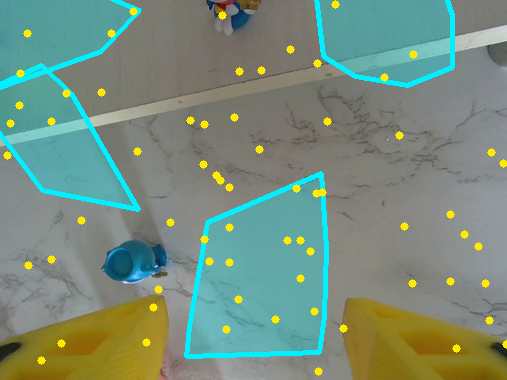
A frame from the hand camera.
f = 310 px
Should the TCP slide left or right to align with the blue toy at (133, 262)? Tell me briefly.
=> Left, I think.
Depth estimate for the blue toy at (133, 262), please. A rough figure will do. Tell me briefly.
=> About 198 mm.
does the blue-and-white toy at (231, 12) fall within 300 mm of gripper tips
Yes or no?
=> Yes
